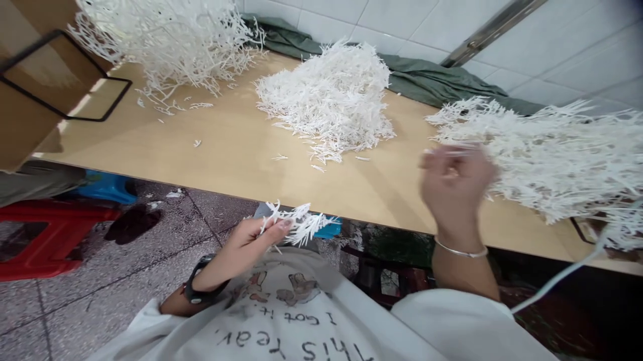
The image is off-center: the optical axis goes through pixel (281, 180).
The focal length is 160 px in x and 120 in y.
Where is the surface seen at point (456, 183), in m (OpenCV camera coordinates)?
(0.180, 0.004, 0.162)

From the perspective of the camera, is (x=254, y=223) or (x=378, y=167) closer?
(x=254, y=223)

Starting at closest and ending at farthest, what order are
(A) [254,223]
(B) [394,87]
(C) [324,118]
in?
1. (A) [254,223]
2. (C) [324,118]
3. (B) [394,87]

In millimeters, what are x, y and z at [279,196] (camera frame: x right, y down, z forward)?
(-4, 38, 273)

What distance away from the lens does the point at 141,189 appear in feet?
3.202

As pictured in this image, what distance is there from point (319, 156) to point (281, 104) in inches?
7.00

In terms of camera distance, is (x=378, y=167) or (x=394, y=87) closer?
(x=378, y=167)

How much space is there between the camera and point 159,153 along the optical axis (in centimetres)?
26.4

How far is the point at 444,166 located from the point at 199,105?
0.420 m

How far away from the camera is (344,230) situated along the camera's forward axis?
3.599 ft

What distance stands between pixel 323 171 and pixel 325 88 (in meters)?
0.191

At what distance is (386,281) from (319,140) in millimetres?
1255

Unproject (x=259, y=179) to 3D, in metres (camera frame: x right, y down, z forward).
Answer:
(-0.038, -0.003, 0.278)

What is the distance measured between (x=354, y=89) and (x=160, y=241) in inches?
46.34

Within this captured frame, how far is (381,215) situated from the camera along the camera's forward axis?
293 millimetres

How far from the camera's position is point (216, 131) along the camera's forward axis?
0.304 m

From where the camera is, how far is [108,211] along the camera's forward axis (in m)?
0.812

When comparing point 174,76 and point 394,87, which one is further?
point 394,87

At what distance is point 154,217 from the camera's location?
2.916ft

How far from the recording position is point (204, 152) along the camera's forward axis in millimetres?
279

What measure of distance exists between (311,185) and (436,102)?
57.4 cm

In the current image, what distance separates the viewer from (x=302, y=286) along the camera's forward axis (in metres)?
0.274

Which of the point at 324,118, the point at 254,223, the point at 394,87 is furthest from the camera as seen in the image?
the point at 394,87
